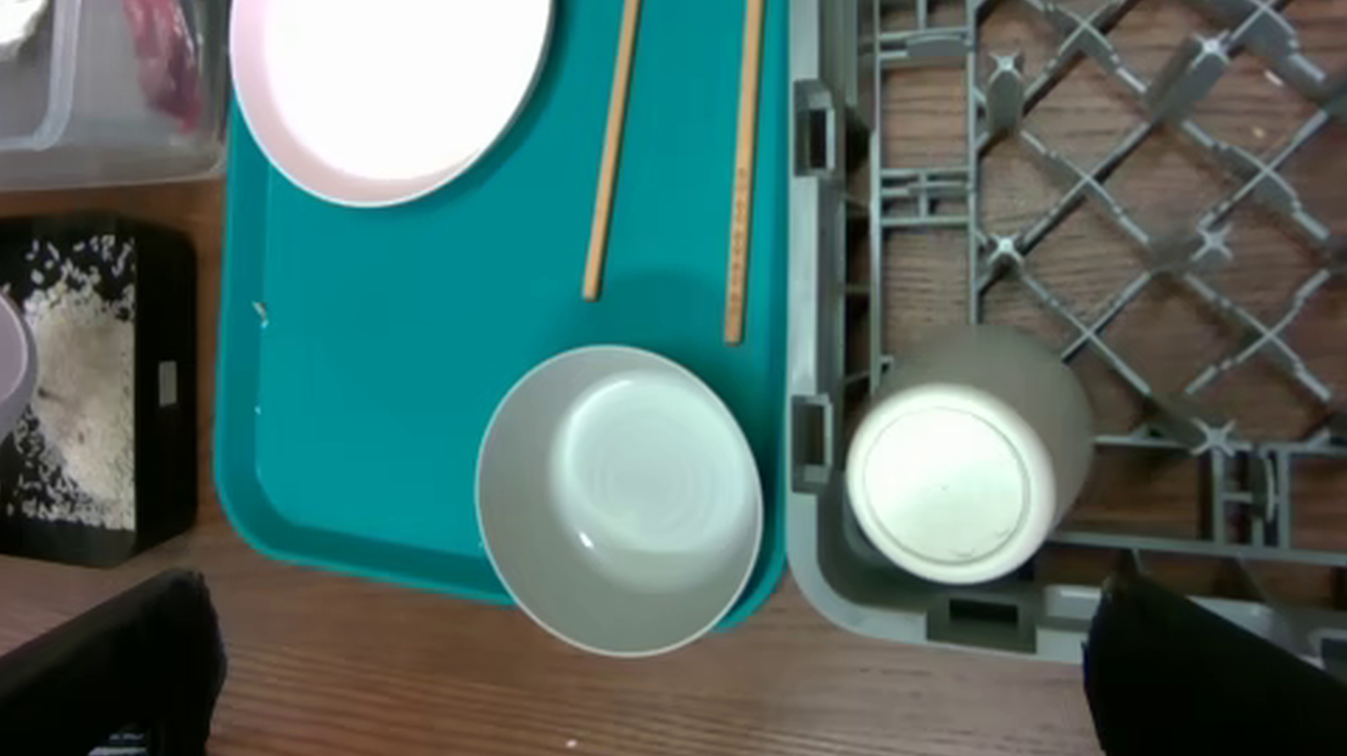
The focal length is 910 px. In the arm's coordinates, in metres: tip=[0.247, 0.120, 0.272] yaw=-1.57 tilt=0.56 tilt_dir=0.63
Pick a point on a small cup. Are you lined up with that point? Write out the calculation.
Small cup: at (973, 446)
Where the gripper would land: (863, 421)
Gap right in the picture ~ 0.029 m
Gap up in the picture ~ -0.004 m
Picture right, in the arm's axes = (cos(yaw), sin(yaw)) = (cos(-1.57), sin(-1.57)) = (0.001, -1.000)
Picture up, in the arm's axes = (-sin(yaw), cos(yaw)) = (1.000, 0.001)
Move = gap right * picture right + gap up * picture up = 0.029 * (0.001, -1.000) + (-0.004) * (1.000, 0.001) = (-0.004, -0.029) m
Target = tip + move = (0.247, 0.120) + (-0.004, -0.029) = (0.243, 0.091) m
Distance to move = sqrt((-0.004)**2 + (-0.029)**2) = 0.029 m
Lined up (within 0.02 m)? 0.029 >= 0.02, so no
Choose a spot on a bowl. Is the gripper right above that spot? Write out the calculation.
Bowl: at (617, 469)
Where the gripper would land: (863, 421)
Gap right in the picture ~ -0.117 m
Gap up in the picture ~ -0.039 m
Picture right, in the arm's axes = (cos(yaw), sin(yaw)) = (cos(-1.57), sin(-1.57)) = (0.001, -1.000)
Picture up, in the arm's axes = (-sin(yaw), cos(yaw)) = (1.000, 0.001)
Move = gap right * picture right + gap up * picture up = -0.117 * (0.001, -1.000) + (-0.039) * (1.000, 0.001) = (-0.039, 0.117) m
Target = tip + move = (0.247, 0.120) + (-0.039, 0.117) = (0.208, 0.237) m
Distance to move = sqrt((-0.039)**2 + 0.117**2) = 0.123 m
Lined up (within 0.02 m)? 0.123 >= 0.02, so no
